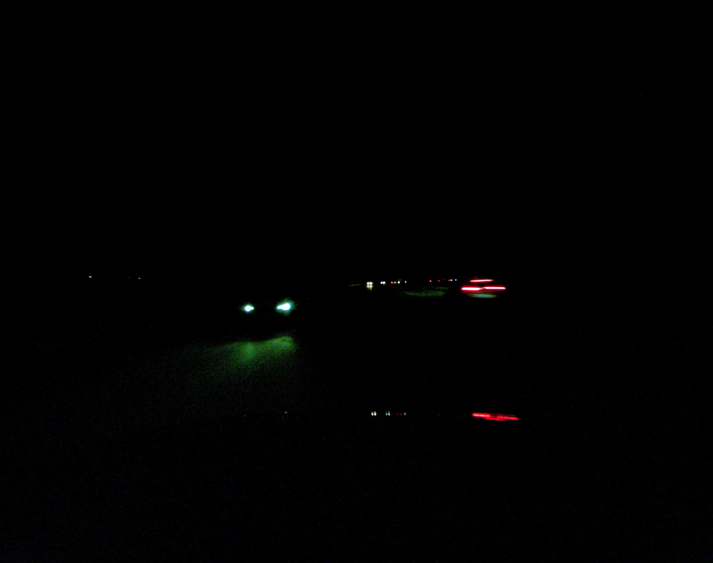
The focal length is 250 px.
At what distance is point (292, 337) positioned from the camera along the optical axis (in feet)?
24.9

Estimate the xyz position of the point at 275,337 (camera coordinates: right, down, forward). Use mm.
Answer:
(-2583, 1659, 7871)

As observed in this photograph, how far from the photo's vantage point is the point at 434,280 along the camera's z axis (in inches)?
1317

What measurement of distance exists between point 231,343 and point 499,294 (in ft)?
37.4

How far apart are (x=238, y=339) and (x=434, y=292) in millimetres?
21198

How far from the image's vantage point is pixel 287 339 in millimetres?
7435

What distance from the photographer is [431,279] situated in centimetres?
3363

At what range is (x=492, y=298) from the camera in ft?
38.9

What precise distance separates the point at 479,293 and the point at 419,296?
821cm

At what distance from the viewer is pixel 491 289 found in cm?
1190

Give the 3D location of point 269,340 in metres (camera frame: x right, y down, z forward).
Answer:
(-2.63, 1.67, 7.45)

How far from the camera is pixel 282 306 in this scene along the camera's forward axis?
925cm

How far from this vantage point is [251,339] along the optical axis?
7.64 metres

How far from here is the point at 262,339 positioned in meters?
7.70

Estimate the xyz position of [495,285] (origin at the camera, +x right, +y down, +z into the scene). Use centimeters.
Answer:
(663, 5, 1205)
